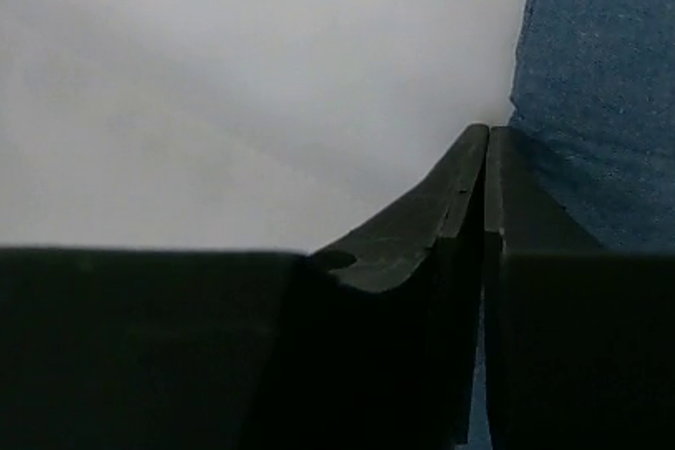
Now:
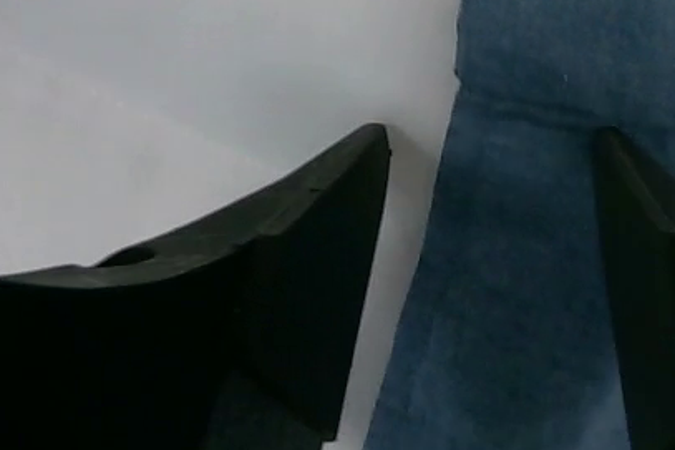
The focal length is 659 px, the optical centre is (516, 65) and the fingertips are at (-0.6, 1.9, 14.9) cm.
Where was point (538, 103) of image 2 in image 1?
[591, 136]
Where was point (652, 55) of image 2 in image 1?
out of view
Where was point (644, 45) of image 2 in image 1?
out of view
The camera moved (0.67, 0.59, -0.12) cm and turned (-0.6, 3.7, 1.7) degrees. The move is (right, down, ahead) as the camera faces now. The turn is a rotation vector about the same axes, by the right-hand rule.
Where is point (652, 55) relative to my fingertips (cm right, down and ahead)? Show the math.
Match in image 1: out of view, so can't triangulate
Estimated depth ≈ 15.5 cm
Right of the camera = (x - centre x) * depth / focal length = (652 - 516) * 15.5 / 659 = 3.2 cm
Down from the camera = (y - centre y) * depth / focal length = (55 - 65) * 15.5 / 659 = -0.2 cm
Offset = (right, down, depth) - fingertips = (3.2, -0.2, 15.5) - (-0.6, 1.9, 14.9) = (3.8, -2.1, 0.6) cm
Is that point where the fingertips would close? no
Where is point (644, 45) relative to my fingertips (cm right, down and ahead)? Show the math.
Match in image 1: out of view, so can't triangulate
Estimated depth ≈ 15.4 cm
Right of the camera = (x - centre x) * depth / focal length = (644 - 516) * 15.4 / 659 = 3.0 cm
Down from the camera = (y - centre y) * depth / focal length = (45 - 65) * 15.4 / 659 = -0.5 cm
Offset = (right, down, depth) - fingertips = (3.0, -0.5, 15.4) - (-0.6, 1.9, 14.9) = (3.6, -2.4, 0.5) cm
Is that point where the fingertips would close? no
